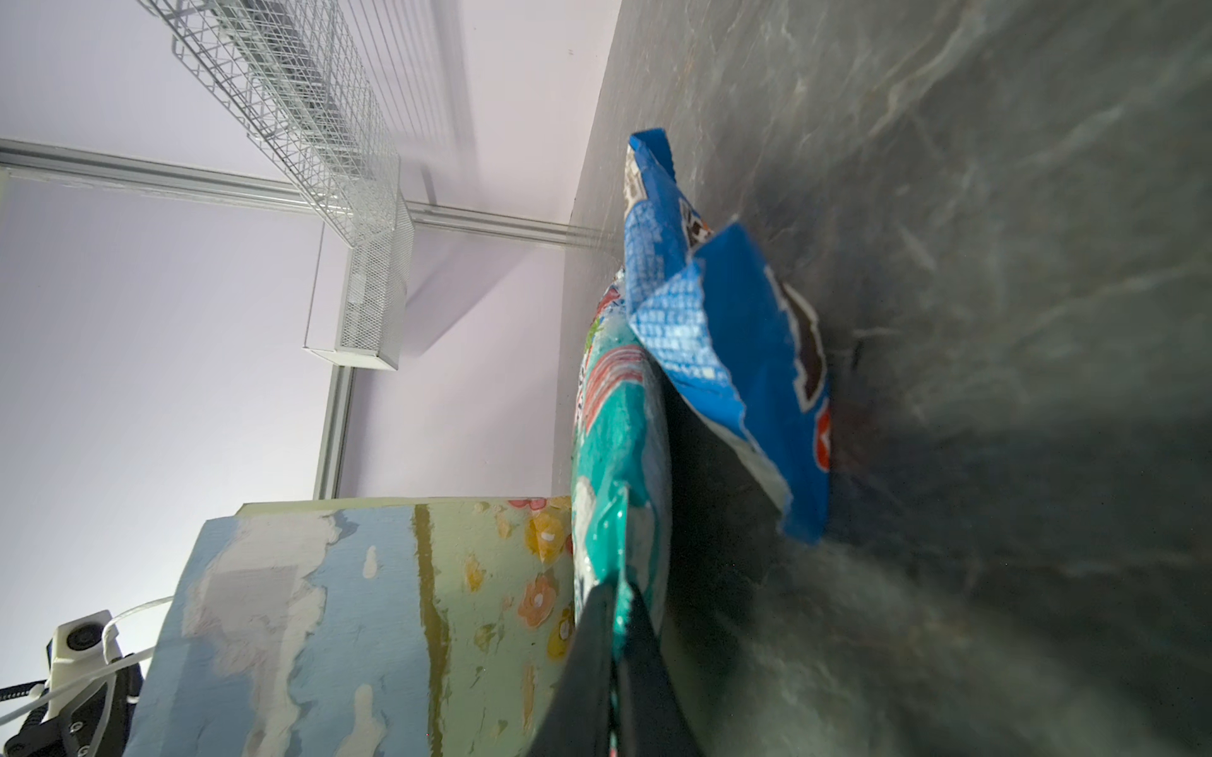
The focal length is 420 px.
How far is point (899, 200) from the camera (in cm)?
7.6
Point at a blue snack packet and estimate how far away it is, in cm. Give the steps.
Position in the image: (726, 327)
Opposite edges: (670, 379), (790, 288)
Span in pixels = sqrt((790 - 670)^2 + (379 - 288)^2) = 151 px
Physical span: about 2.6 cm
Distance from the camera = focal length * physical span / span in pixels = 420 * 2.6 / 151 = 7.2 cm
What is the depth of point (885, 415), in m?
0.075
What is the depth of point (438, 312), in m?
0.812
